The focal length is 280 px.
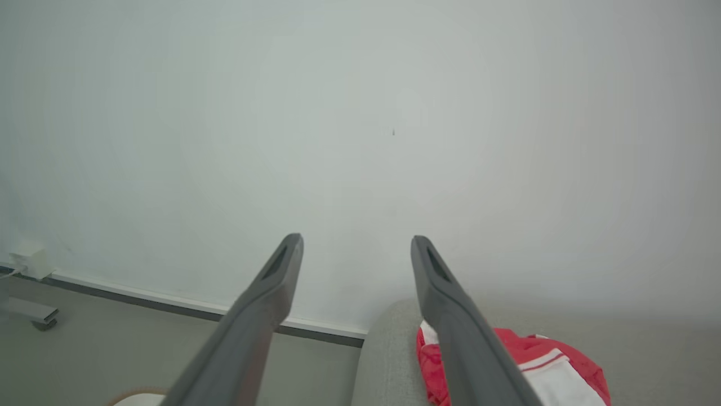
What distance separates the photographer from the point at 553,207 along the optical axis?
1.528 feet

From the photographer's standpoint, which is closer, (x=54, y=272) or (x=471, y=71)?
(x=471, y=71)

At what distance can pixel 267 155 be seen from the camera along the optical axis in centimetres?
54.1

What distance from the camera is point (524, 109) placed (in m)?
0.412

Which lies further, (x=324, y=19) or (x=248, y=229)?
(x=248, y=229)

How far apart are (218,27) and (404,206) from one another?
0.446 m

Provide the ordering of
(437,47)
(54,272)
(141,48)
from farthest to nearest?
(54,272) > (141,48) > (437,47)

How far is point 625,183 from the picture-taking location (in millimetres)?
421

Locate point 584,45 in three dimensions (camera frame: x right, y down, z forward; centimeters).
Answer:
(31.1, -24.6, 36.0)

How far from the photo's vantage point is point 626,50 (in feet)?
1.147

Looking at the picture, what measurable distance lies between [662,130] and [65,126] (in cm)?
108.6

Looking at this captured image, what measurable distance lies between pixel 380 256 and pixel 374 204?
12.1 centimetres

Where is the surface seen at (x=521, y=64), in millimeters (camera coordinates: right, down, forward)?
(235, -233, 388)

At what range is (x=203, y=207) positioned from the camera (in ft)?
1.990

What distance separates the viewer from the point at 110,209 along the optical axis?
61.1cm

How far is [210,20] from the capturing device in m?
0.450

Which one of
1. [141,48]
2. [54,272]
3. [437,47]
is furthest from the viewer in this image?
[54,272]

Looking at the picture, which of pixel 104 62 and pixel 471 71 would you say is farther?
pixel 104 62

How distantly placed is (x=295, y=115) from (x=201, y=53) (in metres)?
0.196

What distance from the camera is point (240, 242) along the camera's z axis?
63.1 centimetres

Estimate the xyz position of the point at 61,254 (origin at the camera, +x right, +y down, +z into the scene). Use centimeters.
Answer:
(-76.6, 7.5, 67.8)

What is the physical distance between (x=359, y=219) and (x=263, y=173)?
0.216 m

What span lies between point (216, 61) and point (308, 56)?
172 mm
